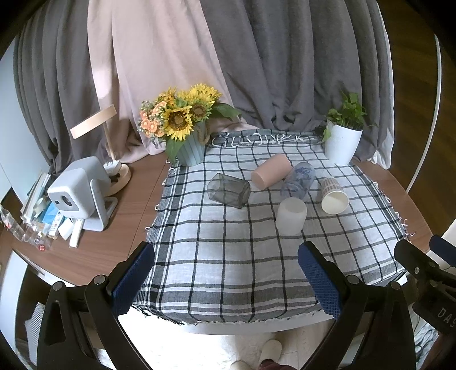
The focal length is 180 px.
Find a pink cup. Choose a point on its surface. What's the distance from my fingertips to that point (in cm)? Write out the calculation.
Where the fingertips would meet: pixel (225, 239), depth ≈ 13.1 cm
Pink cup: pixel (274, 168), depth ≈ 46.4 cm
Forward = object depth - fingertip depth = 46.4 - 13.1 = 33.3 cm
Right of the fingertips ≈ 13.3 cm
Down from the fingertips ≈ -10.2 cm
Straight-line distance = √(forward² + right² + down²) = √(33.3² + 13.3² + (-10.2)²) = 37.3 cm
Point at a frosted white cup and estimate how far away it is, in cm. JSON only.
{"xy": [292, 212], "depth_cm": 33.7}
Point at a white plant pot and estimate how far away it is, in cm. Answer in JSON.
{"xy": [341, 145], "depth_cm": 49.4}
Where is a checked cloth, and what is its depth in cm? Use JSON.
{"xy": [224, 265], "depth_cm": 33.3}
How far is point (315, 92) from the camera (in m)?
0.57
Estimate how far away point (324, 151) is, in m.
0.62
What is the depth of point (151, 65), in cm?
44.8
